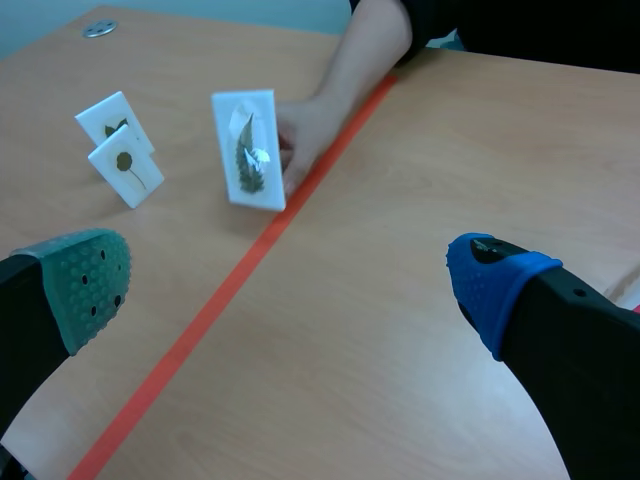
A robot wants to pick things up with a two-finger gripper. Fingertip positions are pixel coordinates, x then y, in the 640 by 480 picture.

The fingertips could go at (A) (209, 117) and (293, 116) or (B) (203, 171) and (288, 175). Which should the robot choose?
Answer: A

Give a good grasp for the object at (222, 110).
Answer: [[209, 121], [289, 124]]

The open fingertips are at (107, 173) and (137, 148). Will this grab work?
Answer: No

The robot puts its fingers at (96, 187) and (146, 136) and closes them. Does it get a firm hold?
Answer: Yes

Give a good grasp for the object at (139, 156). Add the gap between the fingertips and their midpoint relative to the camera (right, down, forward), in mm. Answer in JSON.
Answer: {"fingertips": [[93, 183], [149, 139]], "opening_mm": 82, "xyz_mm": [-234, -89, 445]}

